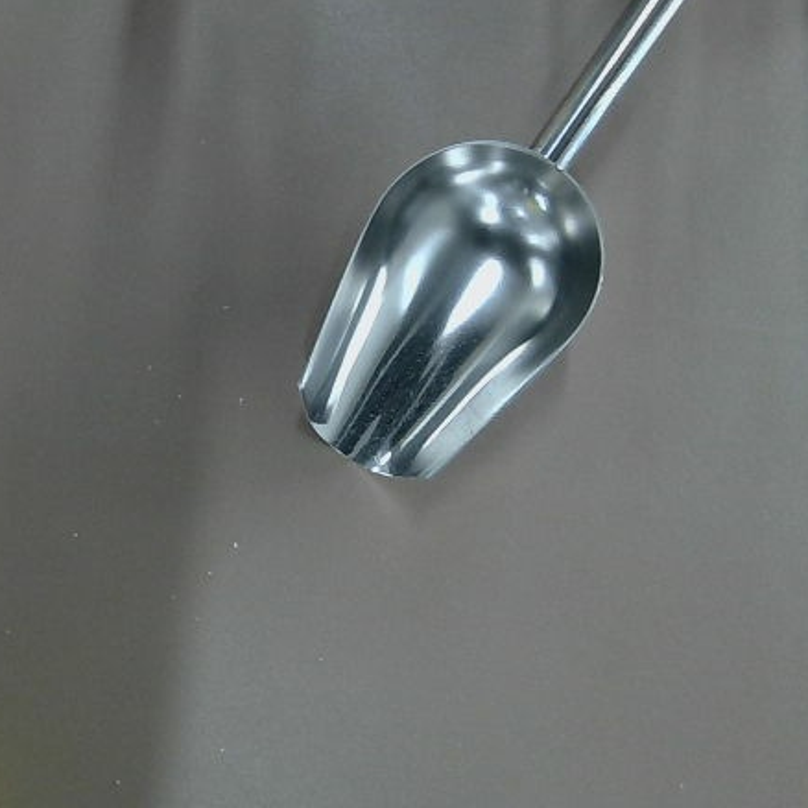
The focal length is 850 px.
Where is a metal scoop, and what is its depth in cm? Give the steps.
Pixel: (456, 338)
Edge pixels: (447, 148), (594, 295)
Apparent size = √((594 − 447)² + (295 − 148)²) = 208 px
Physical size ≈ 8.4 cm
Depth = focal length × physical size ÷ apparent size = 850 × 8.4 ÷ 208 = 34.3 cm
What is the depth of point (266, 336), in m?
0.383
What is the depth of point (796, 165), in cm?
39.1
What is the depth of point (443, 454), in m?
0.357
